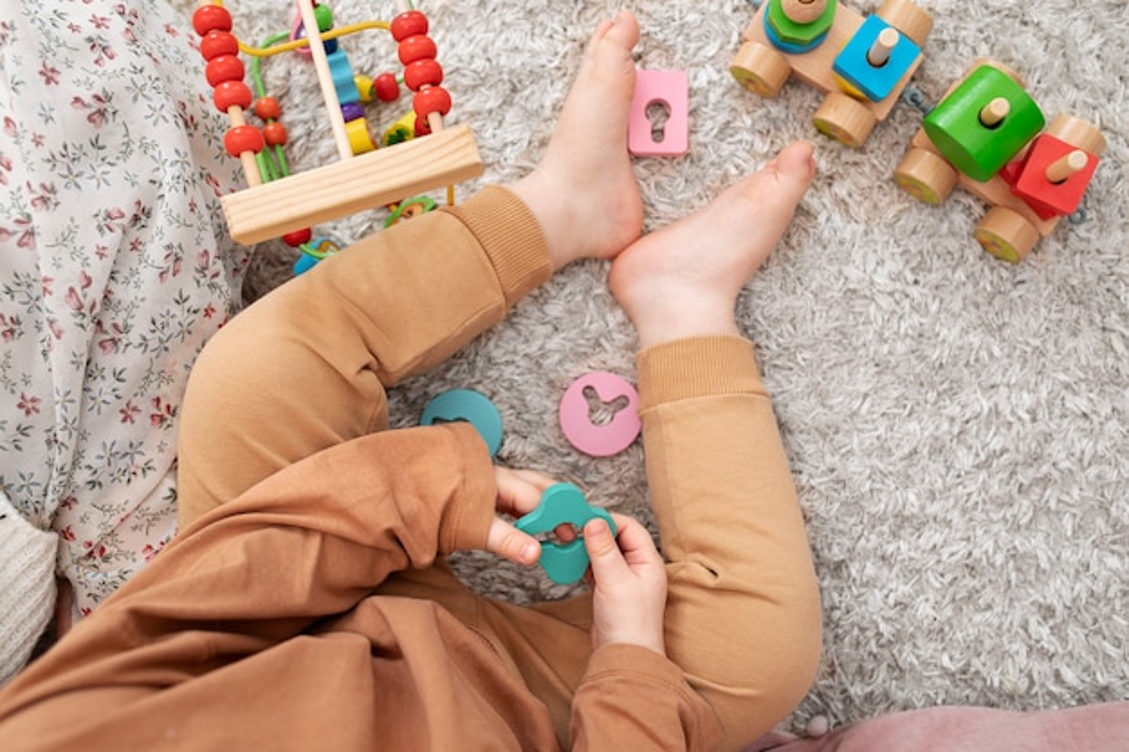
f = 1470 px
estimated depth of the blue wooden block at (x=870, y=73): 73.4 cm
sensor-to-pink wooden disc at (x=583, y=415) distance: 77.4 cm
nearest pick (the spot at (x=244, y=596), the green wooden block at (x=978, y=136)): the spot at (x=244, y=596)
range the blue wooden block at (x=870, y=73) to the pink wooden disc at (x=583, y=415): 22.7 cm
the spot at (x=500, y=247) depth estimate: 72.4 cm
